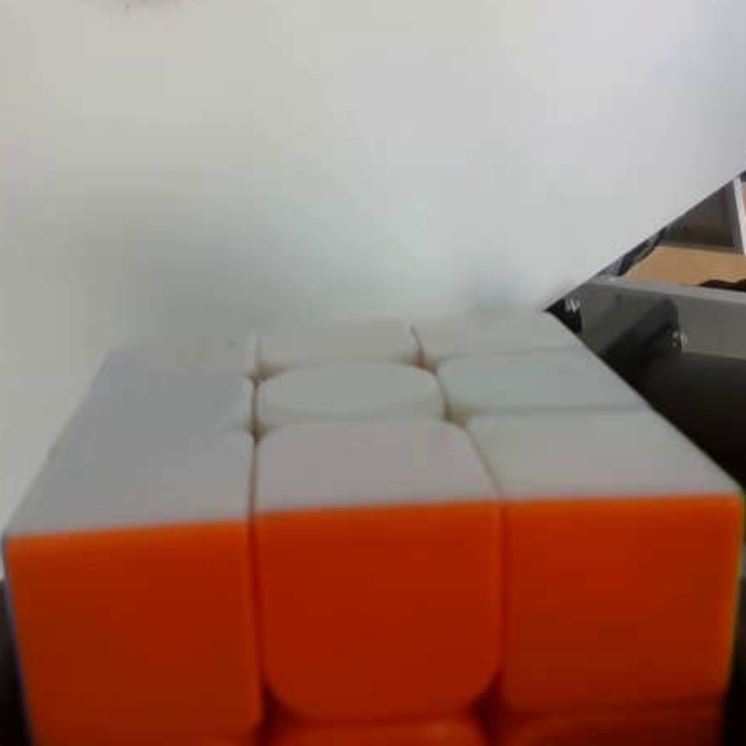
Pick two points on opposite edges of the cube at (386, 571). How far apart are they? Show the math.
Actual size ≈ 1.7 cm
Edge pixels: (256, 576), (498, 567)
Size in the image = √((498 - 256)² + (576 - 567)²) = 242 px
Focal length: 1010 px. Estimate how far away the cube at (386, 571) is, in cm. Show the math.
Distance = focal length · actual size / size in the image = 1010 · 1.7 / 242 = 7.1 cm
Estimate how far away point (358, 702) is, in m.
0.075
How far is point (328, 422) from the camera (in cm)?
8.8
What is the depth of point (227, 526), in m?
0.071
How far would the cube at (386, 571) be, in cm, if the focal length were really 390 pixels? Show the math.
Distance = focal length · actual size / size in the image = 390 · 1.7 / 242 = 2.7 cm
